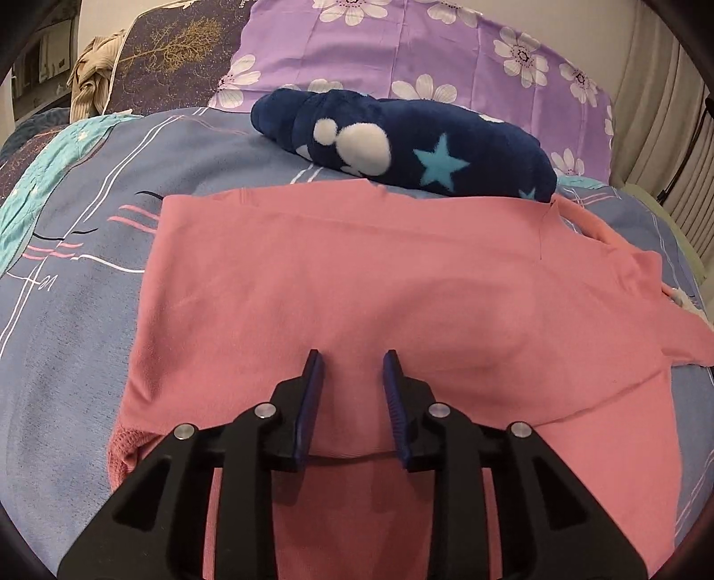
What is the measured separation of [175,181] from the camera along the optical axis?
0.191m

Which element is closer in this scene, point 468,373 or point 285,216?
point 468,373

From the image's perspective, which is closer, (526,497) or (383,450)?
(526,497)

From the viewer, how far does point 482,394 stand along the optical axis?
108 mm

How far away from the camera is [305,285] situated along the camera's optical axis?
13.6 cm

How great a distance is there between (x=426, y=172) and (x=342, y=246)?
0.476 feet

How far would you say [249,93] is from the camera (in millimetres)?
551

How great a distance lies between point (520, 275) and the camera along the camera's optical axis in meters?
0.155

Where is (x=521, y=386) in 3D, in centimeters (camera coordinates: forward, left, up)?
(10.9, -8.1, -4.6)

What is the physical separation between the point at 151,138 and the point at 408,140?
1.286 ft

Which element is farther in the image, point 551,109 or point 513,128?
point 551,109

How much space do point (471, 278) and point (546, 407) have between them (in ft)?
0.276

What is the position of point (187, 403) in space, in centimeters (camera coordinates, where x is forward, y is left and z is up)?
(9.0, 6.8, -4.6)

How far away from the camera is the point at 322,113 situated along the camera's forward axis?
0.247 m

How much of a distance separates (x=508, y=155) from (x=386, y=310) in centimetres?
19.8

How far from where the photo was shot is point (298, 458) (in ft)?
0.207

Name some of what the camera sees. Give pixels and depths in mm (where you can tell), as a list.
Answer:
- pink garment (357, 286): 139 mm
- purple flowered pillow (402, 54)
- bed (67, 335)

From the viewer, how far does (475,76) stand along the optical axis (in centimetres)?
58.3
